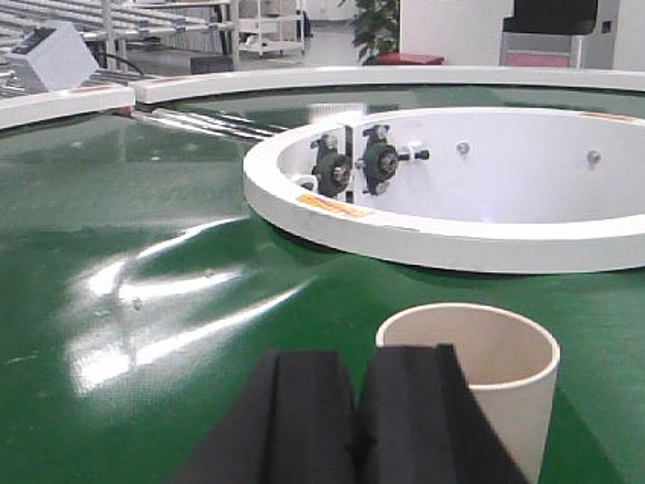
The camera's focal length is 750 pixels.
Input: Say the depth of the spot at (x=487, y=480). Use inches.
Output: Close to 3.5 inches.
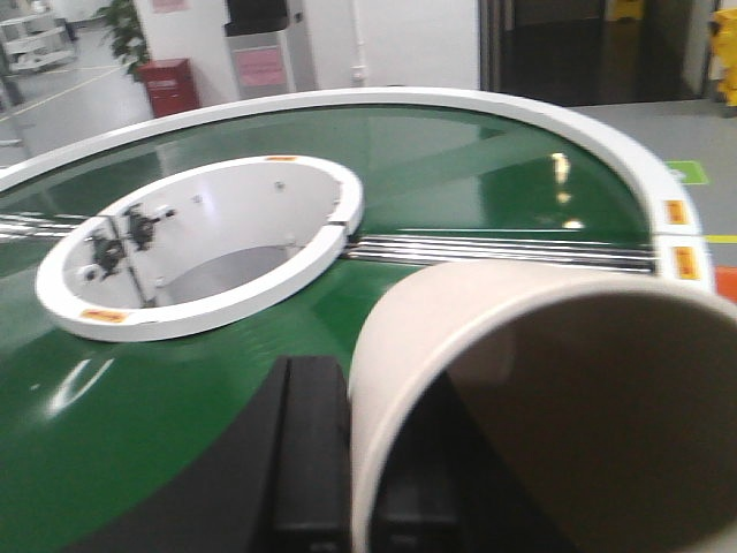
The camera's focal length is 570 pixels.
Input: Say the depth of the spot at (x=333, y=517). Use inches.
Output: Close to 3.0 inches.
